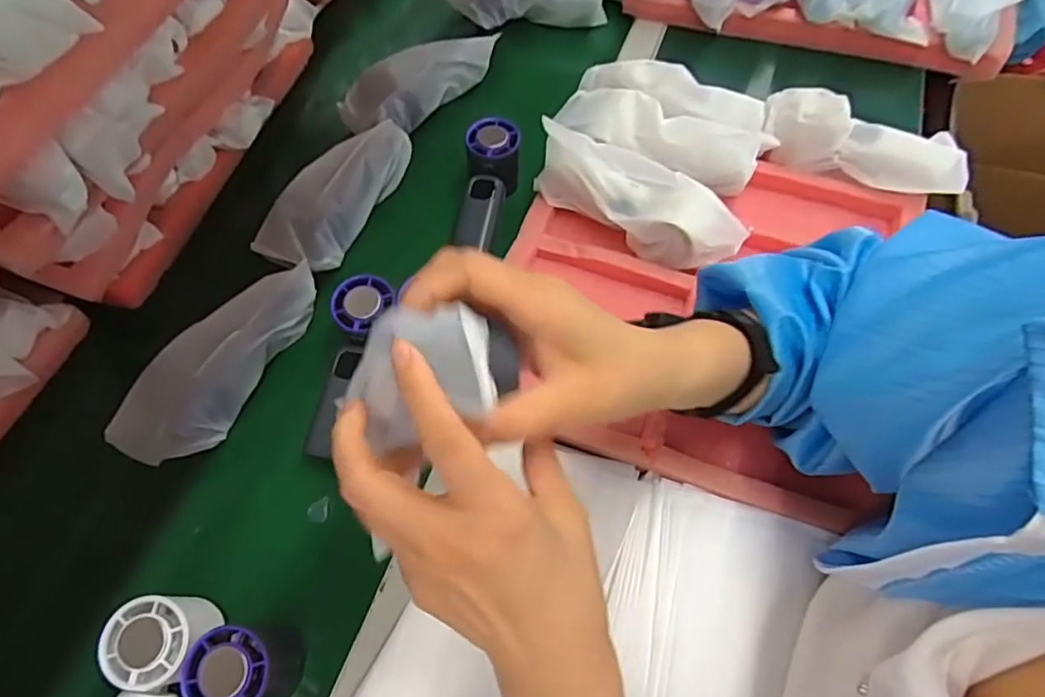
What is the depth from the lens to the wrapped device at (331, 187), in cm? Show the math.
Opposite edges: (391, 120), (286, 264)
Real size across the view ≈ 17.1 cm
Size in the image = √((391 − 286)² + (264 − 120)²) = 178 px
Focal length ≈ 580 px
Distance = focal length × real size / size in the image = 580 × 17.1 / 178 = 55.7 cm
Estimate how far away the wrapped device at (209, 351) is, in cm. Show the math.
Opposite edges: (302, 262), (149, 465)
Real size across the view ≈ 20.9 cm
Size in the image = √((302 − 149)² + (465 − 262)²) = 254 px
Distance = focal length × real size / size in the image = 580 × 20.9 / 254 = 47.7 cm
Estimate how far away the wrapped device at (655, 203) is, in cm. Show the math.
Opposite edges: (544, 162), (739, 251)
Real size across the view ≈ 18.7 cm
Size in the image = √((739 − 544)² + (251 − 162)²) = 214 px
Distance = focal length × real size / size in the image = 580 × 18.7 / 214 = 50.7 cm
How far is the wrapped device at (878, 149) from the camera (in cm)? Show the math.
Opposite edges: (765, 118), (969, 170)
Real size across the view ≈ 19.2 cm
Size in the image = √((969 − 765)² + (170 − 118)²) = 211 px
Distance = focal length × real size / size in the image = 580 × 19.2 / 211 = 52.8 cm
